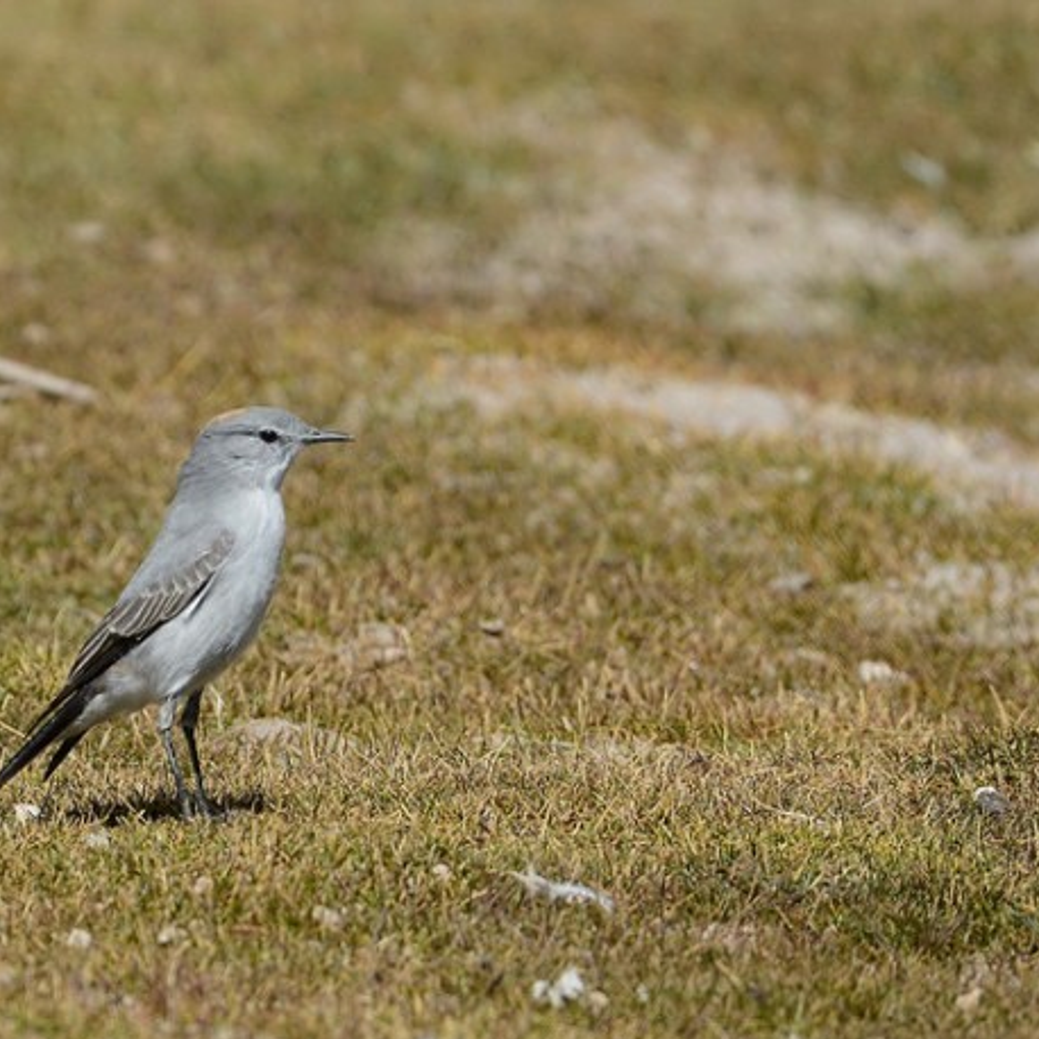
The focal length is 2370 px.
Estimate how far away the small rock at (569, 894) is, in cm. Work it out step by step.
Endpoints: (513, 879), (615, 905)
Physical size: about 38.1 cm
Apparent size = sqrt((615 - 513)^2 + (905 - 879)^2) = 105 px
Distance from the camera = focal length * physical size / apparent size = 2370 * 38.1 / 105 = 860.0 cm
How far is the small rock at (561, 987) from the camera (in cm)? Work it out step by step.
Endpoints: (531, 999), (584, 978)
Physical size: about 19.0 cm
Apparent size = sqrt((584 - 531)^2 + (999 - 978)^2) = 57 px
Distance from the camera = focal length * physical size / apparent size = 2370 * 19.0 / 57 = 790.0 cm
